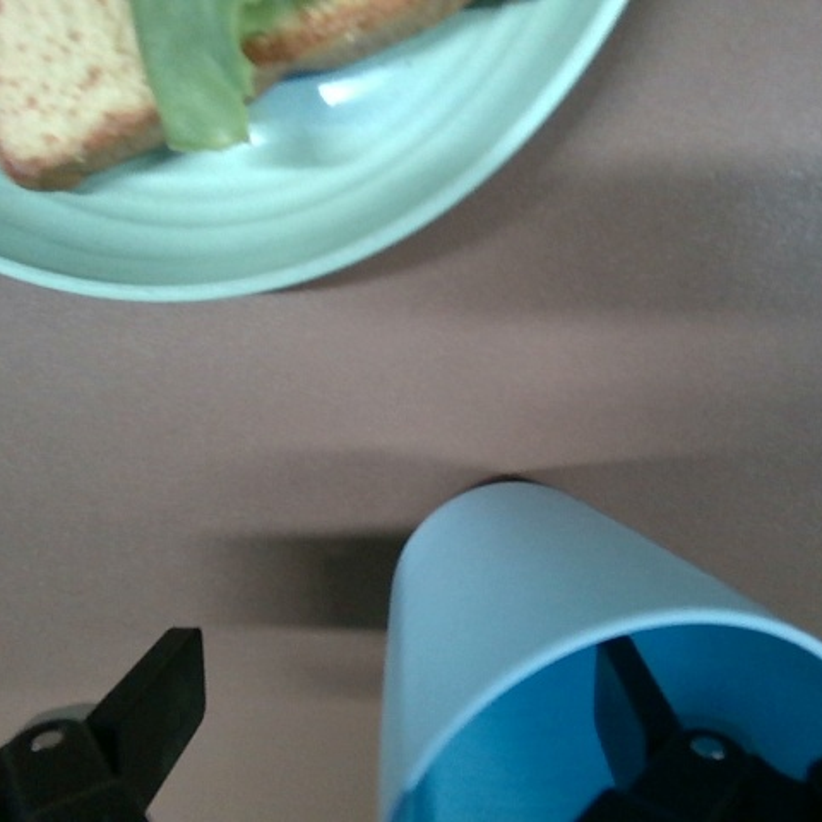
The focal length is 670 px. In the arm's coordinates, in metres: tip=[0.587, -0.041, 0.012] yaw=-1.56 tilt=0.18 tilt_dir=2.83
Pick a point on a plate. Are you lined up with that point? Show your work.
Plate: pixel (315, 189)
Spot straight below the gripper: (408, 625)
Gap right in the image ≈ -0.015 m
Gap up in the image ≈ 0.113 m
Image right, in the arm's axes = (cos(yaw), sin(yaw)) = (cos(-1.56), sin(-1.56)) = (0.011, -1.000)
Image up, in the arm's axes = (-sin(yaw), cos(yaw)) = (1.000, 0.011)
Move = gap right * image right + gap up * image up = -0.015 * (0.011, -1.000) + 0.113 * (1.000, 0.011) = (0.113, 0.016) m
Target = tip + move = (0.587, -0.041) + (0.113, 0.016) = (0.700, -0.025) m
Distance to move = sqrt(0.113^2 + 0.016^2) = 0.114 m
Lined up (within 0.02 m)? 0.114 >= 0.02, so no
